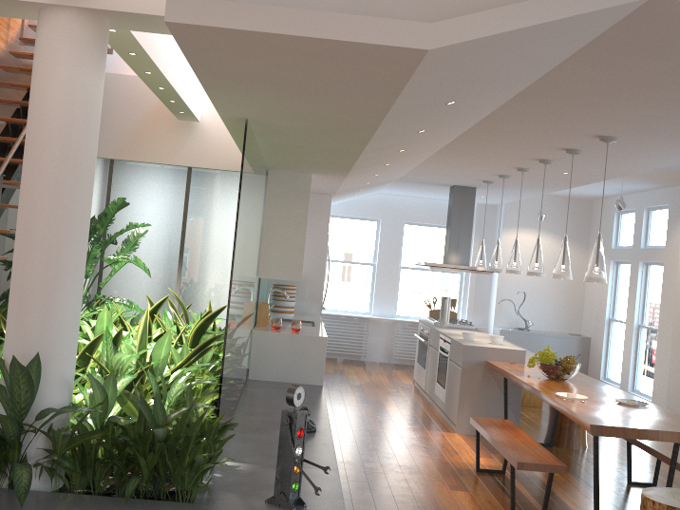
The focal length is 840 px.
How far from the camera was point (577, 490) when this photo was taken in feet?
20.4

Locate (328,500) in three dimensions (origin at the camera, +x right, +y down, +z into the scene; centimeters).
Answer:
(-6, 119, 409)

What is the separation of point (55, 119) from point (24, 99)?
3.24 m

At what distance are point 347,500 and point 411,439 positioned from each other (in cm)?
212

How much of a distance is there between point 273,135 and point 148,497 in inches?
91.9

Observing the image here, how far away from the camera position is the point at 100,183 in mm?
8163

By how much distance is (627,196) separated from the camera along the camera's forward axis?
11.1m

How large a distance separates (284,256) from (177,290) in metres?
1.28

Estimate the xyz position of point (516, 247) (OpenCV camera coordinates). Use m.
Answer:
(1.64, -0.07, 7.83)

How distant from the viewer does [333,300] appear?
12.8 metres

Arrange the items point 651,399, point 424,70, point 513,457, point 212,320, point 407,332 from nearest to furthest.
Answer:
point 424,70, point 513,457, point 212,320, point 651,399, point 407,332

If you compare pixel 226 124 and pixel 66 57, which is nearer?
pixel 66 57

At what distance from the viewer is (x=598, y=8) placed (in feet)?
9.23

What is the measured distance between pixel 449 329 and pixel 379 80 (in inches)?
260

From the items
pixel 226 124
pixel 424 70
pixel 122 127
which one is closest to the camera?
pixel 424 70

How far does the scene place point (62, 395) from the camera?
155 inches

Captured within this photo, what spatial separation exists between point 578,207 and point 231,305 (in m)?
8.68

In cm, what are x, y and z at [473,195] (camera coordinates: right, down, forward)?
(161, -72, 1013)

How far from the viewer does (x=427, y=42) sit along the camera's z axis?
2.79 metres

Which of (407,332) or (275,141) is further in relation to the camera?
(407,332)

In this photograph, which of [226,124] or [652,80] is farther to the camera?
[226,124]

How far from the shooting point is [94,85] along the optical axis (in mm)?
3939

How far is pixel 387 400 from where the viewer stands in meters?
9.39
